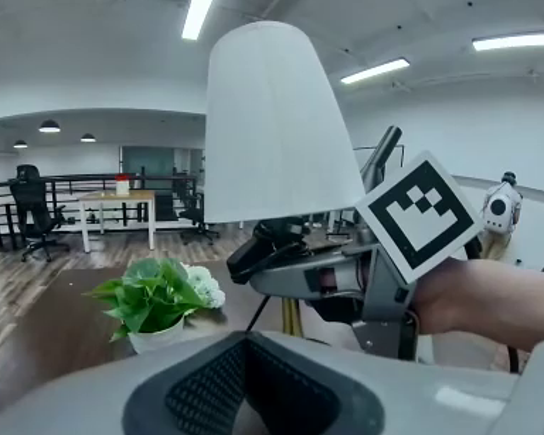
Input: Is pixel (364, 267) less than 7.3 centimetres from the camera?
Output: Nope
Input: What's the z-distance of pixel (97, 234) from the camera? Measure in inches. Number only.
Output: 110.3
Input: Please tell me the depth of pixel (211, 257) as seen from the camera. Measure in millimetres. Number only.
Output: 2606
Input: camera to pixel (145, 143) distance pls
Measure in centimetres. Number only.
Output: 375.9
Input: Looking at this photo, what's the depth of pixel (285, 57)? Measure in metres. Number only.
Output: 0.151
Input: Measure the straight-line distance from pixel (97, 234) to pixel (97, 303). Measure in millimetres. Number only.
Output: 3398
